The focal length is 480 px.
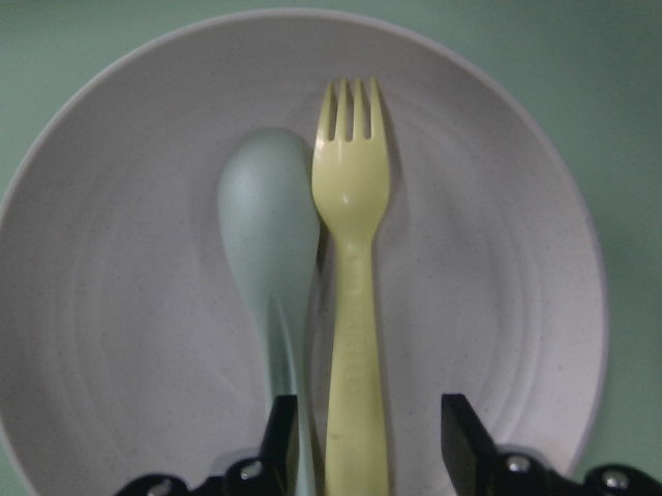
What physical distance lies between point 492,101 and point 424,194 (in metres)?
0.039

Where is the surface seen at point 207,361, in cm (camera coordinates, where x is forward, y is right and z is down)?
(17.7, -4.6, 4.1)

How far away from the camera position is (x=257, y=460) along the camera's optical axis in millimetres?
115

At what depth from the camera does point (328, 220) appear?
0.166 metres

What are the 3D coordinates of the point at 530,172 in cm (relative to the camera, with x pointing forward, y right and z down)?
(15.7, 6.5, -2.5)

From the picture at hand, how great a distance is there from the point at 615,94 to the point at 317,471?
0.177 metres

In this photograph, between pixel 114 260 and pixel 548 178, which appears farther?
pixel 114 260

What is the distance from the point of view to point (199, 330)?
0.580ft

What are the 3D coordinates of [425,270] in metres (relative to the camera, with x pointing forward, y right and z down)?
(0.176, 0.034, 0.008)

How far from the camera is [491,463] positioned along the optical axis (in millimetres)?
114

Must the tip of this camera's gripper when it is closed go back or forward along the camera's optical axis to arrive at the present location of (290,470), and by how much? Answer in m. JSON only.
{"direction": "back", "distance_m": 0.025}

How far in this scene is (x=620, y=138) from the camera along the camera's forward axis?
178mm

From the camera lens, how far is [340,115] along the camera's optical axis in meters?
0.165

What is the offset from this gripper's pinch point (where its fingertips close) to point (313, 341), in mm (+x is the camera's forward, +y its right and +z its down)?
(16, -19, -24)

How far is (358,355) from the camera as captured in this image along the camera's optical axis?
166 mm

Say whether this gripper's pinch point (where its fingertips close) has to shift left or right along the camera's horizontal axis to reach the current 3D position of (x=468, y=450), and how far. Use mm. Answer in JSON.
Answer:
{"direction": "right", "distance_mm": 24}

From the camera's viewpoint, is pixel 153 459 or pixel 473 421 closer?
pixel 473 421

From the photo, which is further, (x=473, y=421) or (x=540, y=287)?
(x=540, y=287)

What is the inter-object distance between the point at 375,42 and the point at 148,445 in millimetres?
162

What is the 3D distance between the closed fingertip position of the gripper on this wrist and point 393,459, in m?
0.026

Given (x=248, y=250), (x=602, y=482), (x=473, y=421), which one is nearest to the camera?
(x=602, y=482)

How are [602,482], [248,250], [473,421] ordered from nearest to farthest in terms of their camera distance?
[602,482] < [473,421] < [248,250]

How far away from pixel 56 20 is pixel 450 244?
0.556ft

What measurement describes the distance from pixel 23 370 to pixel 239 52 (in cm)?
13.0

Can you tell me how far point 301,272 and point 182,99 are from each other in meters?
0.073

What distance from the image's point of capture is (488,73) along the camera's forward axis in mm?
179

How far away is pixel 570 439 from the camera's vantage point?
0.152m
